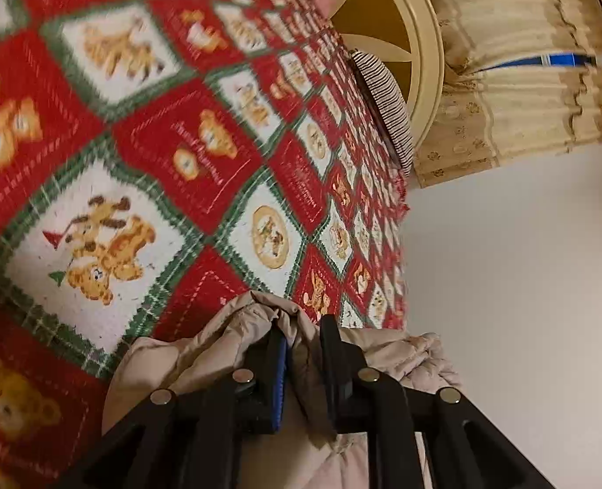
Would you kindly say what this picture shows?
It shows a black gripper at a bunched piece of beige fabric beside a bed with a colourful teddy bear cover.
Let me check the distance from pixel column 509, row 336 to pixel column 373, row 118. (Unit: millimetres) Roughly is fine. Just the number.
1353
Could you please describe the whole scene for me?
A bed is covered with a red, white and green patchwork-style spread decorated with teddy bears. At the far end are a striped pillow and a curved cream headboard, with beige curtains hanging beyond. In the foreground, black gripper fingers are at a bunched piece of beige fabric.
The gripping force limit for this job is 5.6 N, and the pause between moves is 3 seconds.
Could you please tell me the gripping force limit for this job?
The gripping force limit is 5.6 N.
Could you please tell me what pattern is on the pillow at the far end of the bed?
Dark and light stripes
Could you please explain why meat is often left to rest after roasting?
Resting helps the meat keep more of its juices when it is sliced.
